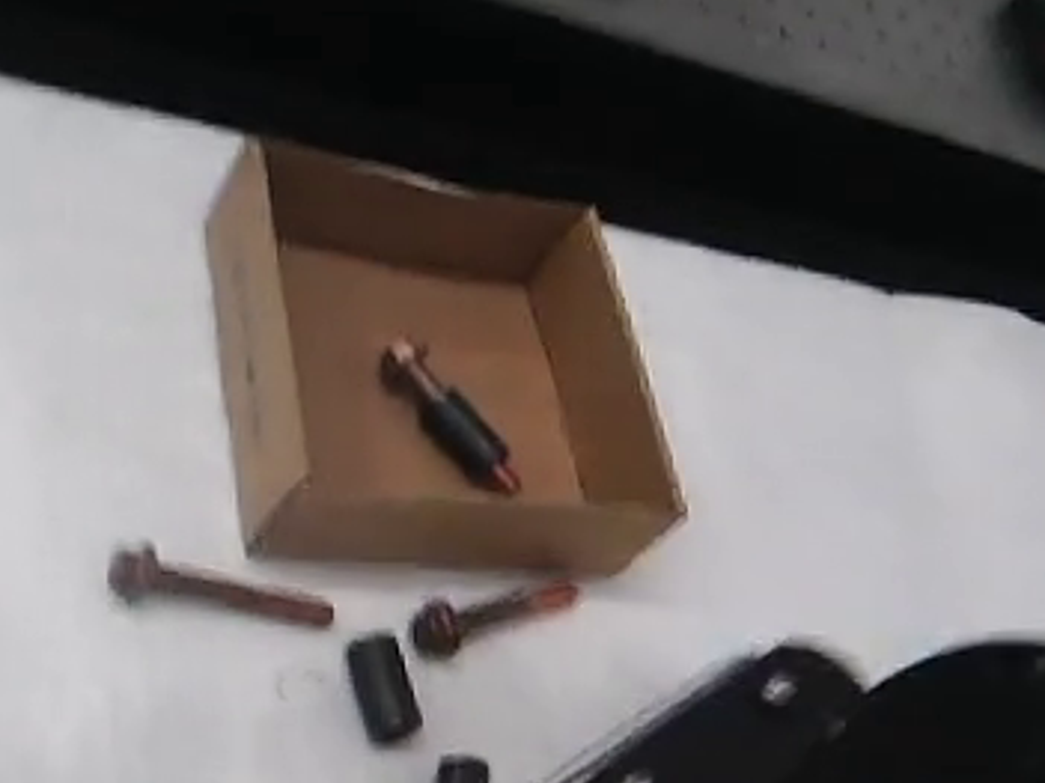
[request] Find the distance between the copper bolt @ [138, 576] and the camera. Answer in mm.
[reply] The camera is 450 mm from the copper bolt @ [138, 576].
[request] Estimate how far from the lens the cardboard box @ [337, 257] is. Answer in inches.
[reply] 22.8 in or so.
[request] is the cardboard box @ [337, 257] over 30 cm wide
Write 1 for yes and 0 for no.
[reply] 0
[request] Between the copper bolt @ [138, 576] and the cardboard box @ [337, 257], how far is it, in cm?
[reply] 18.2 cm
